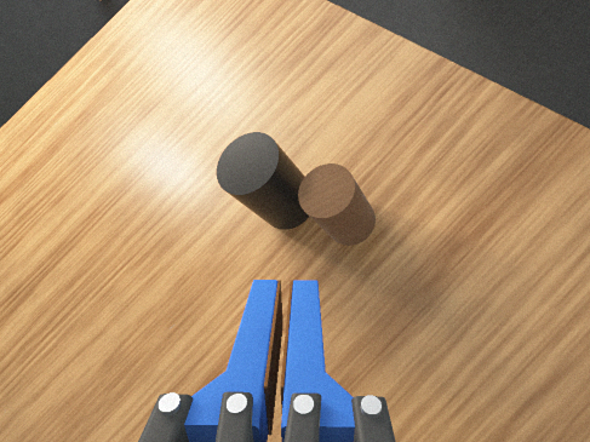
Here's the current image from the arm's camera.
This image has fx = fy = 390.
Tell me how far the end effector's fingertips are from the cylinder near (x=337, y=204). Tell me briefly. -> Estimated at 119 millimetres.
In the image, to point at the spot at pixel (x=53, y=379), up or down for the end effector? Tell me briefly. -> Down in the wrist-cam view.
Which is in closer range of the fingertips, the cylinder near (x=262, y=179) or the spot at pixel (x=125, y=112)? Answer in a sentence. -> Go with the cylinder near (x=262, y=179).
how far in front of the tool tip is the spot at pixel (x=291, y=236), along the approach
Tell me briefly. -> 160 millimetres in the pointing direction.
